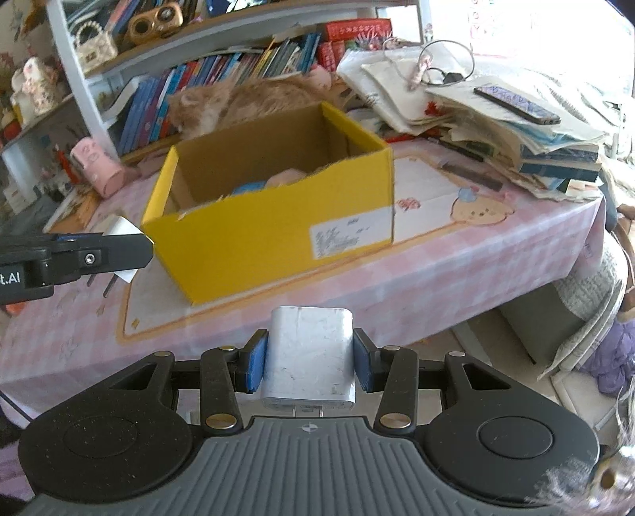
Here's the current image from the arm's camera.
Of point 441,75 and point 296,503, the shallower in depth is point 296,503.
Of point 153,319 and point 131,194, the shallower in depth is point 153,319.
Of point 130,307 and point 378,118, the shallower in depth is point 130,307.
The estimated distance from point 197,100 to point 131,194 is 259mm.
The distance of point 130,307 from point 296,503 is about 368mm.
